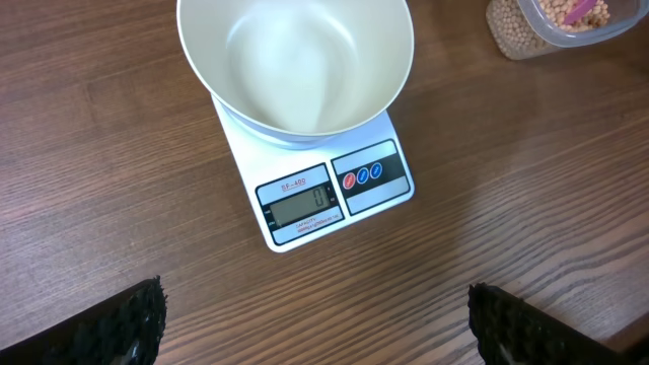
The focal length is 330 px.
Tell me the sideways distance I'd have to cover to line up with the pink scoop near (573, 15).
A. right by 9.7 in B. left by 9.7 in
A. right by 9.7 in
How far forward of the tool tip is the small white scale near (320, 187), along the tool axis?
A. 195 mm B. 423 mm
A. 195 mm
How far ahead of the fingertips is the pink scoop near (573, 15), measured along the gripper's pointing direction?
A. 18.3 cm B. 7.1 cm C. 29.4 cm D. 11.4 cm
C. 29.4 cm
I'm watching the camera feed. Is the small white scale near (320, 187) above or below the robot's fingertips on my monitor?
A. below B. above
B. above
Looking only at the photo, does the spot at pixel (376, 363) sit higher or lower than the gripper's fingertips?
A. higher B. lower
B. lower
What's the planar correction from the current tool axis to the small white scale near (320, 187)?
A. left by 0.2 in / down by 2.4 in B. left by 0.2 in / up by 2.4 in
A. left by 0.2 in / down by 2.4 in
